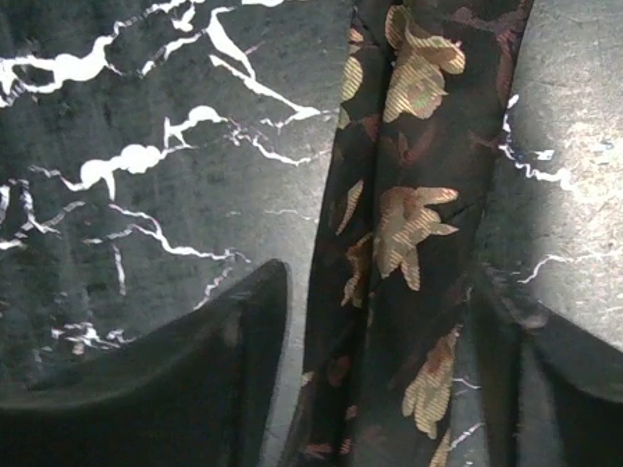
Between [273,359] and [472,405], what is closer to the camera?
[273,359]

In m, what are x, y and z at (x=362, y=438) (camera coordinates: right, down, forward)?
(0.015, 0.057, 0.171)

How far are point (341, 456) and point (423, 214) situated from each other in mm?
77

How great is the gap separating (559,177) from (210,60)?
0.108 meters

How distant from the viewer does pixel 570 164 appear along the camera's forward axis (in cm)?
15.8

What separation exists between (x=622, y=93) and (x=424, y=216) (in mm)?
64

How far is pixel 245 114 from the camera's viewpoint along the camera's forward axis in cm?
18.5

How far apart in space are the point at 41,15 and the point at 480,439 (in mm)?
190

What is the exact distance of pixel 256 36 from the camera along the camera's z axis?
179mm

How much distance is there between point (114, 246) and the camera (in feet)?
0.683

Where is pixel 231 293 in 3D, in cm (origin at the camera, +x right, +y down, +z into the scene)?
(-1.5, 1.1, 12.0)

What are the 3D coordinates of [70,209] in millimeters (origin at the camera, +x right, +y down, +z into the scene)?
(-77, -8, 210)

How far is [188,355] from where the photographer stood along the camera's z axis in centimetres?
9.0

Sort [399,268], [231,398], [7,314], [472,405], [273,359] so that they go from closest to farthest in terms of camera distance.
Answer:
1. [231,398]
2. [273,359]
3. [399,268]
4. [472,405]
5. [7,314]

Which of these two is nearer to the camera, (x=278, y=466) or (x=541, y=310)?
(x=541, y=310)

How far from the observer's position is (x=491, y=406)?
105 mm

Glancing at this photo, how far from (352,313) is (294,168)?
47 millimetres

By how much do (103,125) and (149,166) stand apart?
1.9cm

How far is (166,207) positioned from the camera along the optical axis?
20.0 centimetres

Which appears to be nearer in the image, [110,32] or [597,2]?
[597,2]

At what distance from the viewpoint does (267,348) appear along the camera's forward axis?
0.128m

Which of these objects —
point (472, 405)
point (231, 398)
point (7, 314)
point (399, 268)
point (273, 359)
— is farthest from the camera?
point (7, 314)

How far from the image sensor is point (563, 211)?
16.2 centimetres
